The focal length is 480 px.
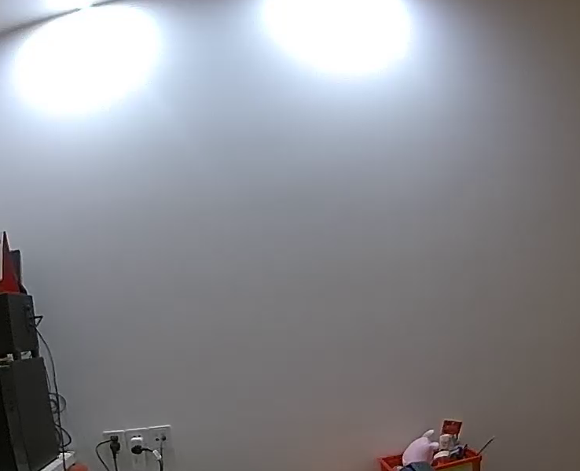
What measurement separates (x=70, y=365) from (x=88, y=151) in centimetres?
80.6

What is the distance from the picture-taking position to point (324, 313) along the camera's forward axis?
167.9cm

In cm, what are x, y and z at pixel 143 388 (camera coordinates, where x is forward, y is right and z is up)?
(155.5, -50.0, -52.3)

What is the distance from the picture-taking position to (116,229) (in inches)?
65.15

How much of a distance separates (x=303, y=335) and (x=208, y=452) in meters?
0.527

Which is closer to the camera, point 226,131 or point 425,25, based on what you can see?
point 226,131

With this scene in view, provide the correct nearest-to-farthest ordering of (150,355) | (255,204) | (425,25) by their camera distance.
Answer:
(150,355) → (255,204) → (425,25)

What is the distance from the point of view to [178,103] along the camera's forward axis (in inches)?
70.15

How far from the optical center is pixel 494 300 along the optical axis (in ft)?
5.813

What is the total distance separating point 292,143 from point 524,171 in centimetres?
100.4

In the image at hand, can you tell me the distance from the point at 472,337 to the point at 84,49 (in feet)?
6.289

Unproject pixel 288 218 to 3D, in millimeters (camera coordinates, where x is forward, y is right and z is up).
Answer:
(1731, -6, 62)

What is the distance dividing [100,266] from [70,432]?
0.614 metres

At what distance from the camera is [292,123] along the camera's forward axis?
5.942 ft

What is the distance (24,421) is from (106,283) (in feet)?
1.872

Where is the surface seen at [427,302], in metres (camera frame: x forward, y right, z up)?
(1.734, 0.512, -0.227)

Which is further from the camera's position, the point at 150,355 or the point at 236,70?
the point at 236,70

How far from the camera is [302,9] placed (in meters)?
1.938

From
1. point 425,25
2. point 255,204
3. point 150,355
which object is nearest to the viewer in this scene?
point 150,355

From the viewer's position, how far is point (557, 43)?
210.1 centimetres

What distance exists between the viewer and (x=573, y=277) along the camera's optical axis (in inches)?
72.52

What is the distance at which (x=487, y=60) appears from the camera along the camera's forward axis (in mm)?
2002

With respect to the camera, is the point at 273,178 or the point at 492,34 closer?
the point at 273,178
